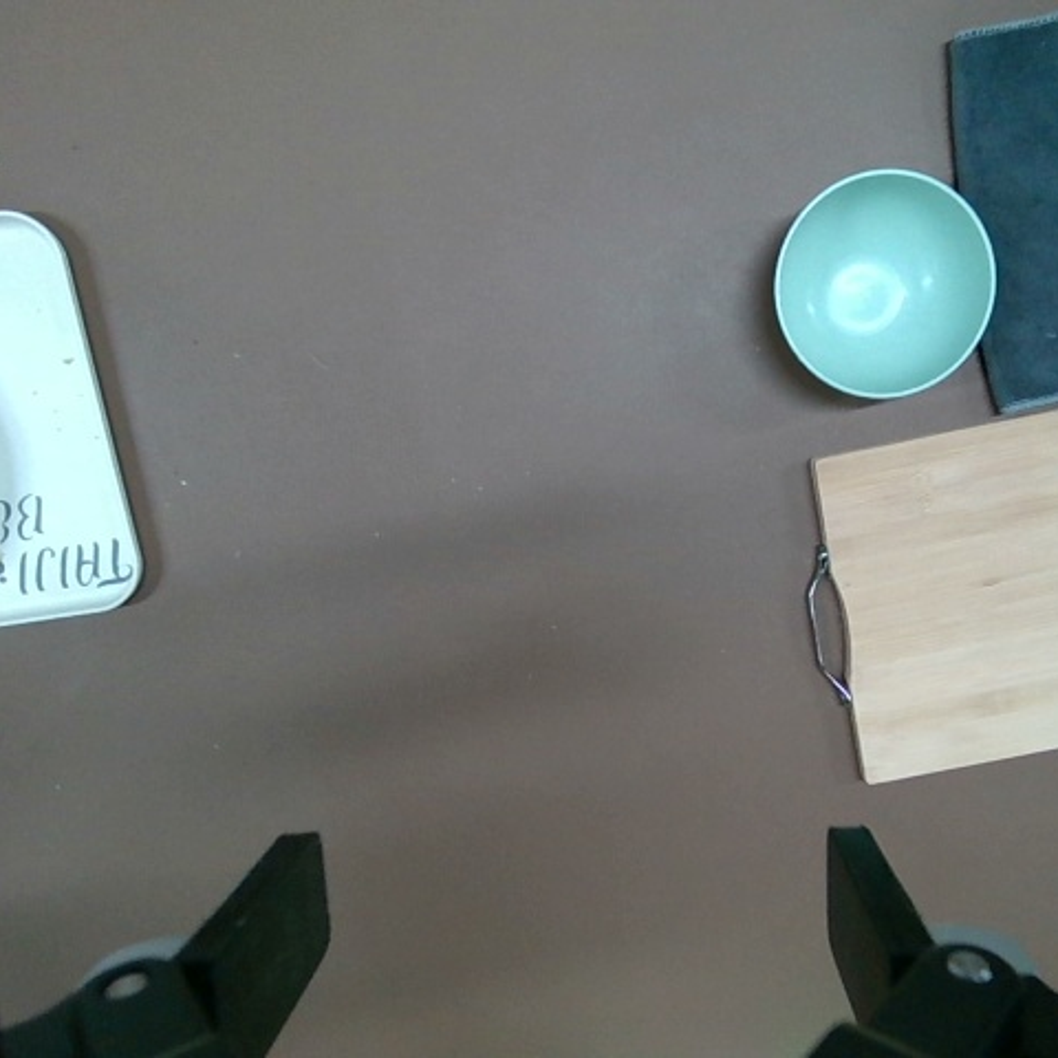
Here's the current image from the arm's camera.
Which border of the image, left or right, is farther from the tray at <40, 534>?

Right.

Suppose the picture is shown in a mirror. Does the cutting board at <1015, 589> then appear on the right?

No.

